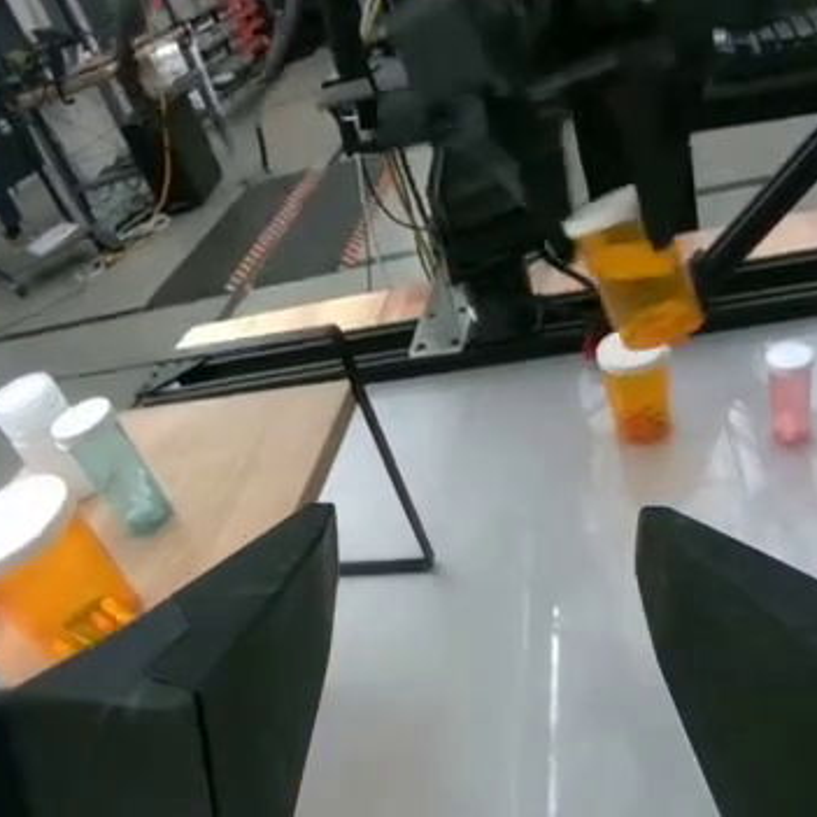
* **the orange pale-capped bottle seen at x=641, y=275 depth along approach from the gripper tips:** 9.4 inches
* **the orange pale-capped bottle seen at x=641, y=275 lateral position vs fingertips:** 3.4 inches to the right
